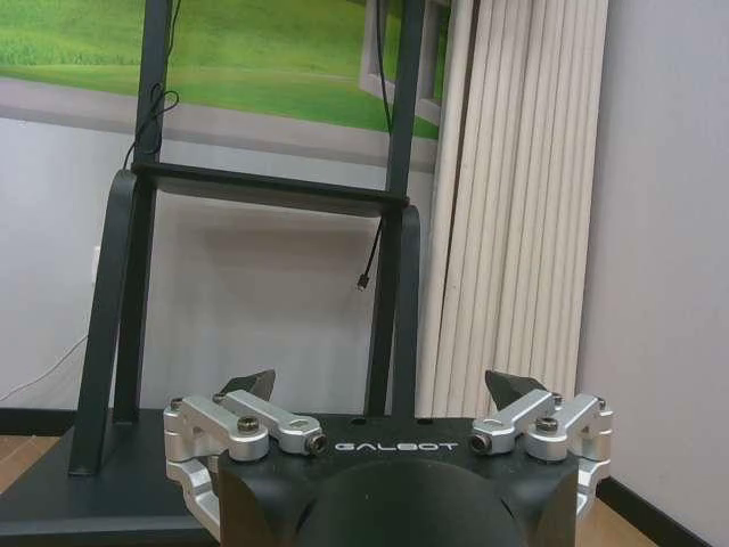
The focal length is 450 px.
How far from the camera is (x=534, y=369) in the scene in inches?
40.66

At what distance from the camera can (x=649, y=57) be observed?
939 millimetres

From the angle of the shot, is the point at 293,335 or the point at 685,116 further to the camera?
the point at 293,335

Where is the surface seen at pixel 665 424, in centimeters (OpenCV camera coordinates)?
(58.7, 28.0, 84.7)

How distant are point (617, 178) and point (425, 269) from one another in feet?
1.577

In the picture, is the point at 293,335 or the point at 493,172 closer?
the point at 493,172

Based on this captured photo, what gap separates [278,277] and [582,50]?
2.893ft

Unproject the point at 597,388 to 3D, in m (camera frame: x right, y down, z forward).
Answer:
(0.546, 0.251, 1.015)

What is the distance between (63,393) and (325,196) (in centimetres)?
76.9

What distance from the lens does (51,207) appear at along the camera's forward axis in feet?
3.218

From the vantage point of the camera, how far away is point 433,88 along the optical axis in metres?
1.107

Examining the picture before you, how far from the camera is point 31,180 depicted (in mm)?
971

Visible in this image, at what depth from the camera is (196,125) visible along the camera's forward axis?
1.021 m

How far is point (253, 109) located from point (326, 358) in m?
0.618

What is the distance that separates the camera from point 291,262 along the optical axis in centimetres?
107.5

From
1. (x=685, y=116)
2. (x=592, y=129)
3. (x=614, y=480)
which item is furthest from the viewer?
(x=592, y=129)

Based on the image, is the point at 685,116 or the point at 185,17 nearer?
the point at 685,116

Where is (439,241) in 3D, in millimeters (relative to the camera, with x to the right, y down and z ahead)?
(180, -84, 1004)

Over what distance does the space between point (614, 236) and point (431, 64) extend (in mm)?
600

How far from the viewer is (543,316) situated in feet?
3.402

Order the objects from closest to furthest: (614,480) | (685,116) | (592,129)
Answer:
(685,116), (614,480), (592,129)

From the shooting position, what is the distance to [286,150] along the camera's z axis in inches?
41.68

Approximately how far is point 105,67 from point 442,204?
80.9cm
